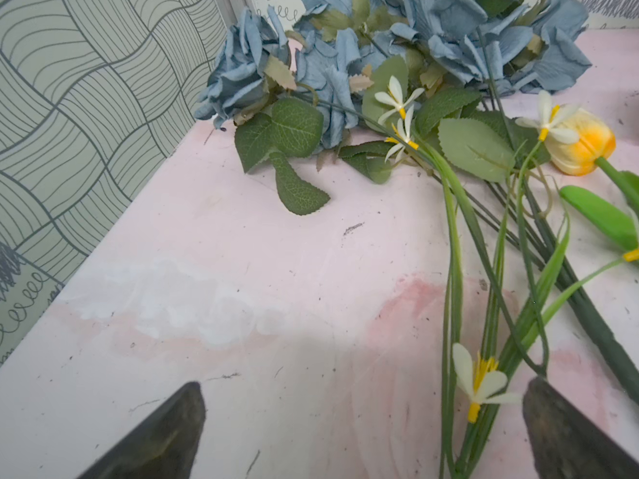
> is the surface at [175, 157] more distant from the lens than the surface at [295, 74]
Write 1 for yes and 0 for no.
1
> Camera distance of the surface at [488, 20] (centimeters)?
21.0 centimetres.
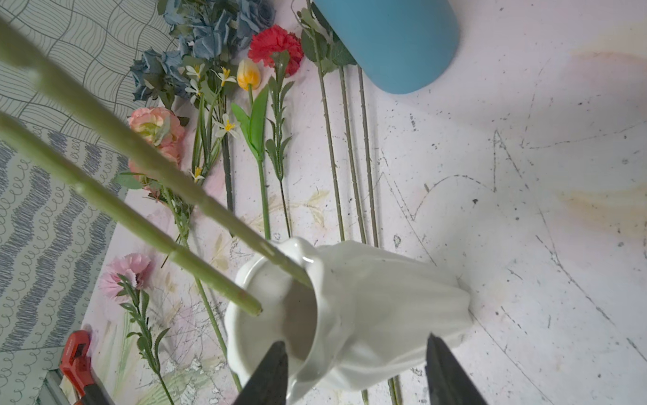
> is the surface at [284, 404] more distant from the lens than the surface at [570, 374]
Write 1 for yes and 0 for no.
0
> Camera distance of the surface at [622, 403] (centimeters)?
17.8 centimetres.
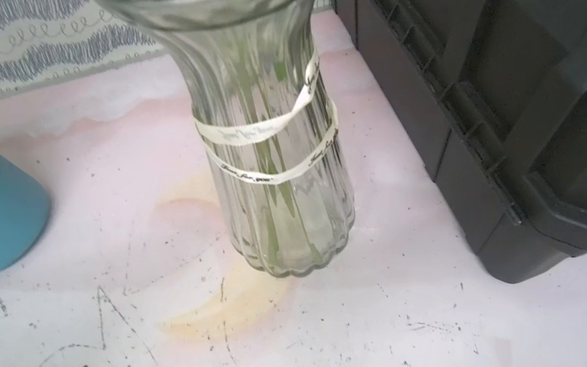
> is the surface at [283, 115] more distant from the lens than the surface at [500, 105]
Write 1 for yes and 0 for no.
0
> Camera distance of the surface at [68, 230] (centimeters)?
33.8 centimetres.
